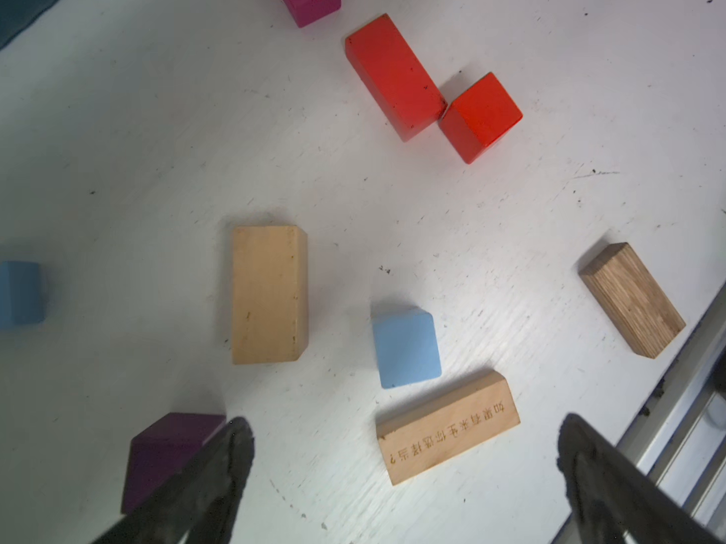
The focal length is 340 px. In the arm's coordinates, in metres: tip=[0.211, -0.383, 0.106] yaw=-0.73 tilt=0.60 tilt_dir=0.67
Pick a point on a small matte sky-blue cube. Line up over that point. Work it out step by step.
Small matte sky-blue cube: at (404, 334)
Where the gripper would land: (391, 374)
Gap right in the picture: about 0.007 m
Gap up in the picture: about 0.018 m
Picture right, in the arm's axes = (cos(yaw), sin(yaw)) = (cos(-0.73), sin(-0.73)) = (0.745, -0.667)
Picture up, in the arm's axes = (-sin(yaw), cos(yaw)) = (0.667, 0.745)
Move = gap right * picture right + gap up * picture up = 0.007 * (0.745, -0.667) + 0.018 * (0.667, 0.745) = (0.017, 0.009) m
Goal = tip + move = (0.211, -0.383) + (0.017, 0.009) = (0.228, -0.374) m
Distance to move = sqrt(0.017^2 + 0.009^2) = 0.019 m
Lined up before the move (within 0.02 m)? 0.019 < 0.02, so yes
